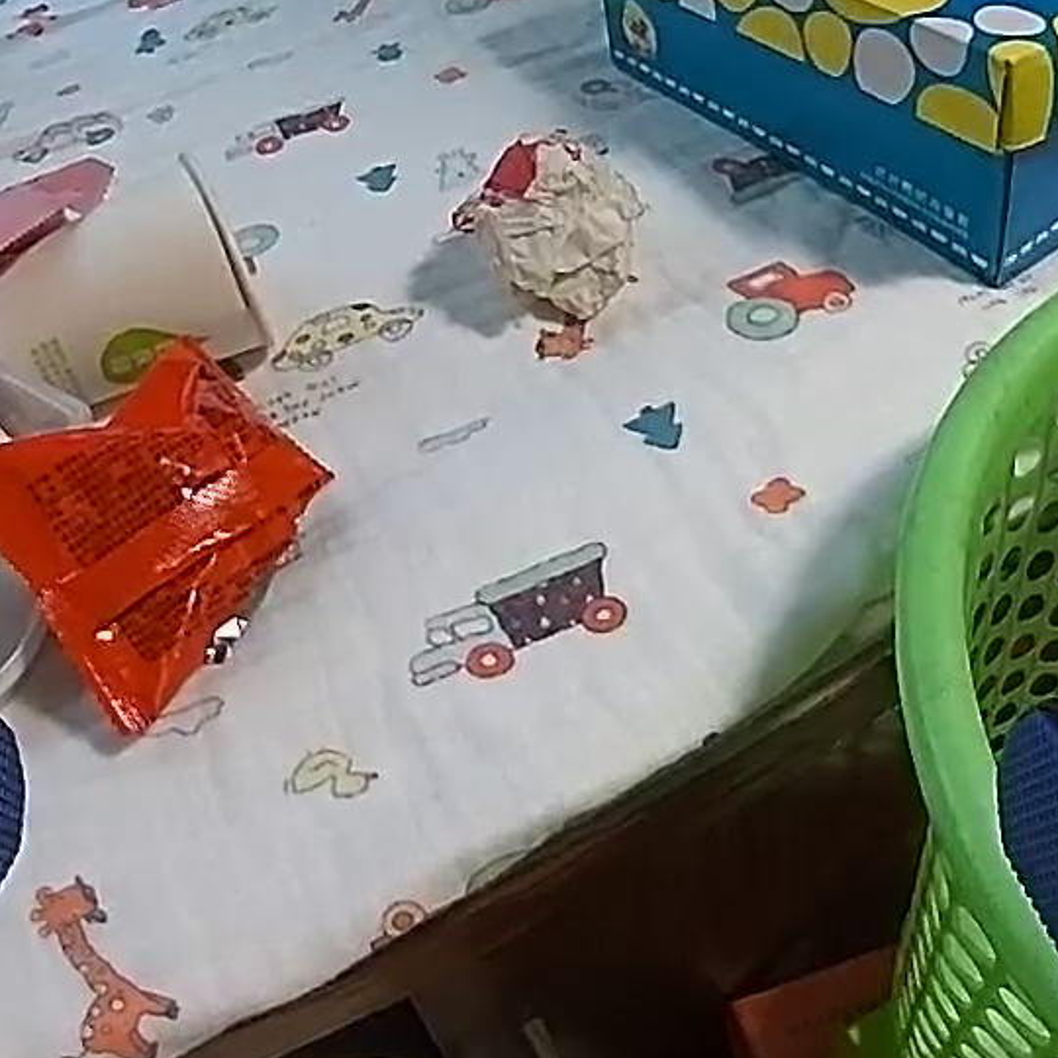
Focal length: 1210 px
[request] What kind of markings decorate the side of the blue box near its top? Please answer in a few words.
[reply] Yellow and white rounded spots
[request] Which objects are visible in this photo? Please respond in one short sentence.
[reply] A crumpled paper ball, a shiny red wrapper, a pale paper cup, a blue box and a green basket are visible on or beside a cloth-covered surface.
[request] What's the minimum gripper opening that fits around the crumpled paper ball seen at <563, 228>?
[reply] 2.2 in.
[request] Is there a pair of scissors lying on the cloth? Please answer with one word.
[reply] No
